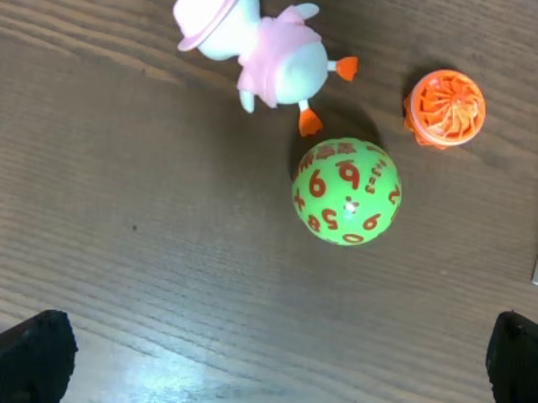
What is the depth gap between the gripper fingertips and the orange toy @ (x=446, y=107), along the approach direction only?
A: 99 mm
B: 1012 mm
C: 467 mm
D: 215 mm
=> D
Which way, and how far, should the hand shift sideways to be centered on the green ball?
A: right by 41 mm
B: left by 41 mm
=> A
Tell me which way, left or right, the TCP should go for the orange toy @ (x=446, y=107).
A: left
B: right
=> B
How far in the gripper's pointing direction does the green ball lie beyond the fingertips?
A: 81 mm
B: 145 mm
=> B
